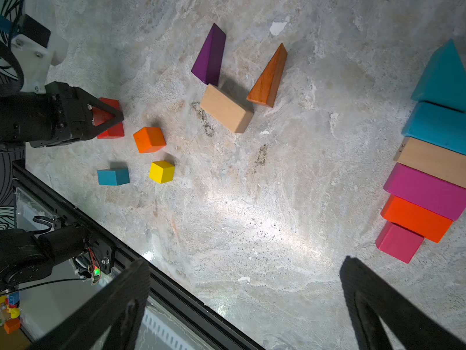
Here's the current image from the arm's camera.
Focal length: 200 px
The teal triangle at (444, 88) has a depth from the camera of 17 centimetres.
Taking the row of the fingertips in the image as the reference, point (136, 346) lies below it.
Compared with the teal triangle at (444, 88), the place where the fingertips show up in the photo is lower.
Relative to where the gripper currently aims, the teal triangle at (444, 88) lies 17 centimetres right and 7 centimetres up.
